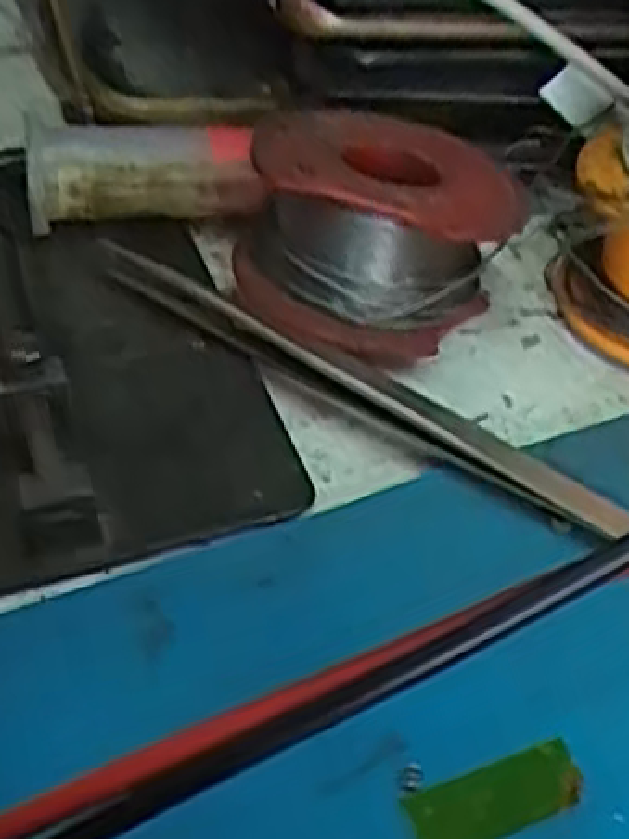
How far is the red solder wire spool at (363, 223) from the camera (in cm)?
22.2
